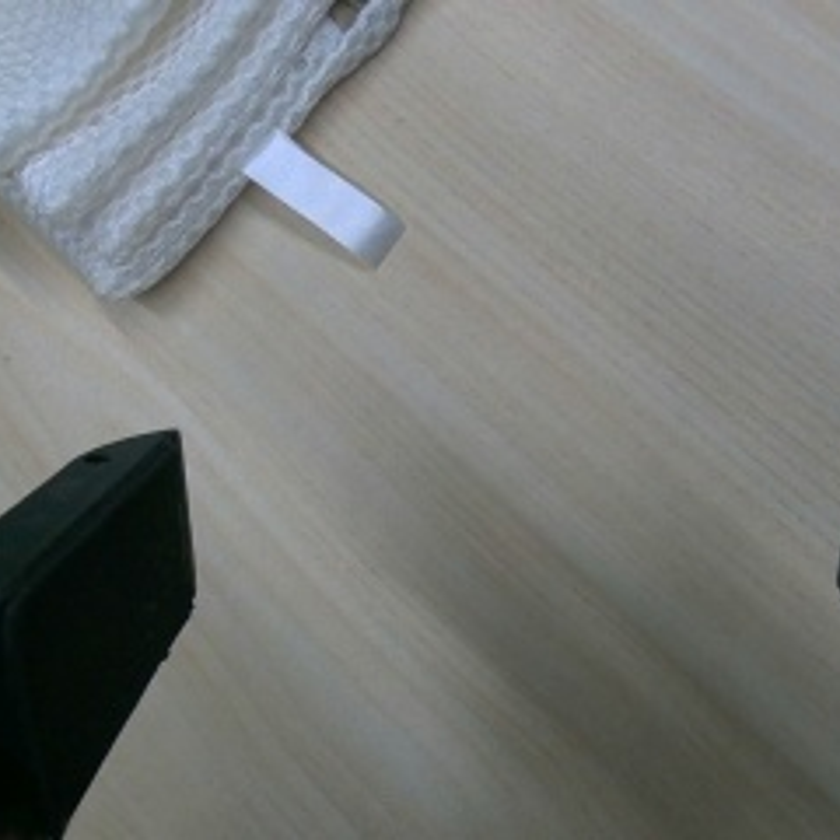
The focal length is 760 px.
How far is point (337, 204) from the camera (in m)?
0.149
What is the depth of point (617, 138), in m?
0.141
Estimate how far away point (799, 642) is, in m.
0.128
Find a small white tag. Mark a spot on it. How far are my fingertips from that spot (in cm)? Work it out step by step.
Where the fingertips would meet: at (510, 463), depth ~ 11.2 cm
Small white tag: at (327, 204), depth ~ 15.0 cm
Ahead = object depth - fingertip depth = 15.0 - 11.2 = 3.8 cm
Right of the fingertips ~ -3.3 cm
Down from the fingertips ~ -4.9 cm
Total distance = sqrt(ahead**2 + right**2 + down**2) = sqrt(3.8**2 + (-3.3)**2 + (-4.9)**2) = 7.0 cm
